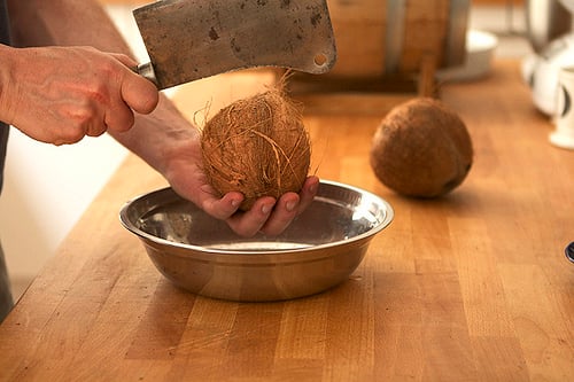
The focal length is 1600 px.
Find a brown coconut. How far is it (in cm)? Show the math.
Pixel: (257, 147)
Edge pixels: (211, 185), (300, 111)
Size in the image = √((300 - 211)² + (185 - 111)²) = 116 px
Actual size ≈ 11.5 cm
Distance from the camera = focal length × actual size / size in the image = 1600 × 11.5 / 116 = 158.6 cm
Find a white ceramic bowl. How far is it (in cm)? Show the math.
Pixel: (473, 57)
Edge pixels: (450, 80), (494, 34)
Size in the image = √((494 - 450)² + (80 - 34)²) = 64 px
Actual size ≈ 10.1 cm
Distance from the camera = focal length × actual size / size in the image = 1600 × 10.1 / 64 = 252.5 cm
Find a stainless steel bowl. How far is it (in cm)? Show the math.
Pixel: (260, 255)
Edge pixels: (145, 246), (390, 220)
Size in the image = √((390 - 145)² + (246 - 220)²) = 246 px
Actual size ≈ 24.8 cm
Distance from the camera = focal length × actual size / size in the image = 1600 × 24.8 / 246 = 161.3 cm
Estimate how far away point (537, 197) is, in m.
1.915
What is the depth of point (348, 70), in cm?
234.8
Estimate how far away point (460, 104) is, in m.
2.366
